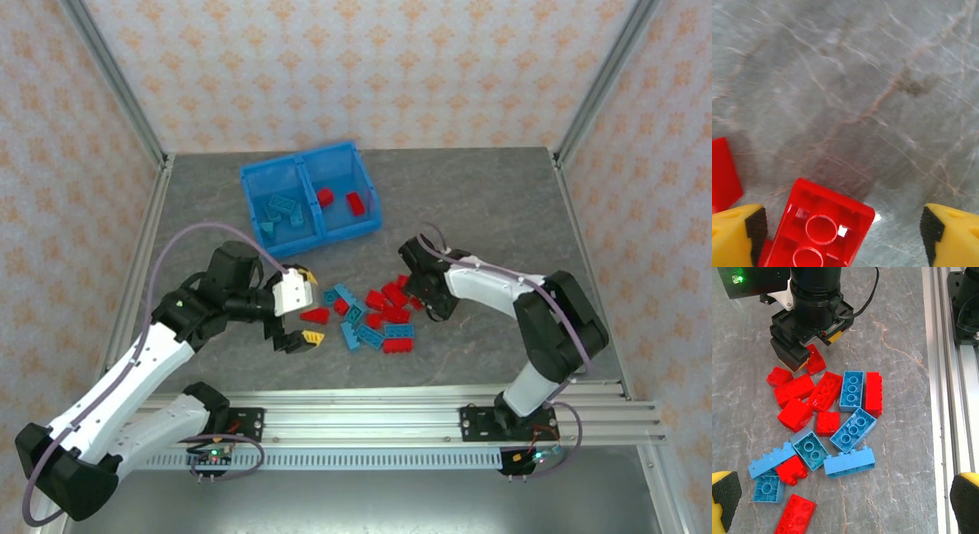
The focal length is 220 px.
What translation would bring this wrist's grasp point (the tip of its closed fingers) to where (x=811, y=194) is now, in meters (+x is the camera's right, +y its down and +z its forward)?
(-0.014, -0.008, 0.000)

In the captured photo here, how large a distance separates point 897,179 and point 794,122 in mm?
54

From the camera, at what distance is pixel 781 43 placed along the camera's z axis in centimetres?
9.3

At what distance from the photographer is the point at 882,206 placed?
0.338 feet

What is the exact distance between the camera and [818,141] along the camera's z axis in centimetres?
10.0

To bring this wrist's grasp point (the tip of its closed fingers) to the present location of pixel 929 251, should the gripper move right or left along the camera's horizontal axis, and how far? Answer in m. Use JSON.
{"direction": "right", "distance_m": 0.034}

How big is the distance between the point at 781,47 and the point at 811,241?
0.081 metres

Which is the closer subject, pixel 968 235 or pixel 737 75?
pixel 968 235

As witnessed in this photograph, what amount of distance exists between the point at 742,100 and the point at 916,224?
0.100 meters

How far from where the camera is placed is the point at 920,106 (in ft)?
0.302

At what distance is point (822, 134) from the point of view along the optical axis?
0.099 m

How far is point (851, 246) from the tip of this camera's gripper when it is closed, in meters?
0.013

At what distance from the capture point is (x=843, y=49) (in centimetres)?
9.1

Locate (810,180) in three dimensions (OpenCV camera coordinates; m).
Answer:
(-0.017, 0.023, 0.104)

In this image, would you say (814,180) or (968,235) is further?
(814,180)

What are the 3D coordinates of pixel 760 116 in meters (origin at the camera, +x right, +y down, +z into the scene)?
(-0.040, -0.008, 0.100)

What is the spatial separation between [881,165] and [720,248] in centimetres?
6.7

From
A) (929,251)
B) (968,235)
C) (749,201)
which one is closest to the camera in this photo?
(968,235)

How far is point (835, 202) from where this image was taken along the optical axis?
0.301 feet

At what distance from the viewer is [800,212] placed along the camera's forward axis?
0.093 m

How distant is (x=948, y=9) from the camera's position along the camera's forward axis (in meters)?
0.084

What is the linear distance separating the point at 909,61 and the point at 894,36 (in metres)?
0.012

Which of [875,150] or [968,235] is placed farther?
[875,150]

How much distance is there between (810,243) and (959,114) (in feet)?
0.262

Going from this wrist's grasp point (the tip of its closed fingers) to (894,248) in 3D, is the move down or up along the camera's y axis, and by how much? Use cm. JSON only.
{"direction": "down", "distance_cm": 2.2}

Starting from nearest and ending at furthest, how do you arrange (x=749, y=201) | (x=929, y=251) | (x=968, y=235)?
(x=968, y=235), (x=929, y=251), (x=749, y=201)

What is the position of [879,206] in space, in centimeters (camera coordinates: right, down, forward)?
(1.6, 3.5, 10.3)
